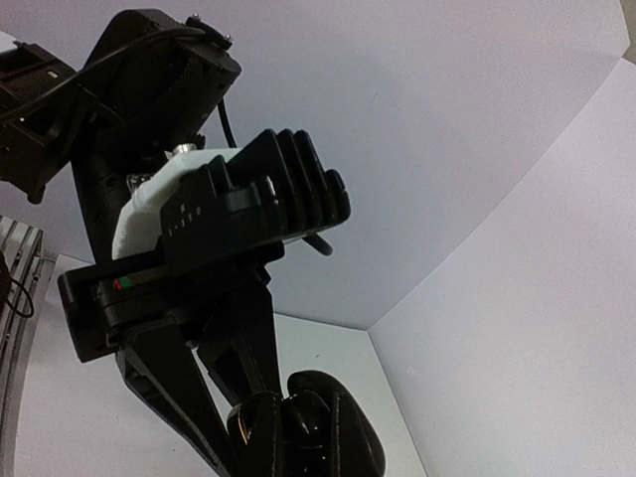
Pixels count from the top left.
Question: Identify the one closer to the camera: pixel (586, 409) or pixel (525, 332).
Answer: pixel (586, 409)

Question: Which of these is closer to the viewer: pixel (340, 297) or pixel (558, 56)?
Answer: pixel (558, 56)

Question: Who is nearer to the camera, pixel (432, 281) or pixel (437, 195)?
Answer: pixel (437, 195)

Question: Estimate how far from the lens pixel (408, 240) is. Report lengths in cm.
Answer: about 65.6 cm

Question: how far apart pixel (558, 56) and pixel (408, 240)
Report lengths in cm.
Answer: about 46.9 cm

